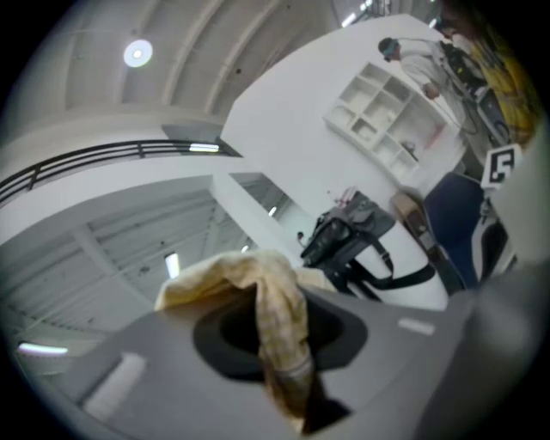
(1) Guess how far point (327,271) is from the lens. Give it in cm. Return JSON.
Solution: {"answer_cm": 53.9}
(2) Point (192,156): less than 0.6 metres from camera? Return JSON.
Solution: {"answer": false}
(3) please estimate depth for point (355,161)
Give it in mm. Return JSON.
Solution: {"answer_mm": 1377}
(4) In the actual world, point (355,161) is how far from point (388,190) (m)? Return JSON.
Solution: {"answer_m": 0.556}
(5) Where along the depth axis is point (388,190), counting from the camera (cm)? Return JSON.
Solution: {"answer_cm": 127.1}
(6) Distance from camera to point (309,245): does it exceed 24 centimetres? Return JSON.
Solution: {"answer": true}
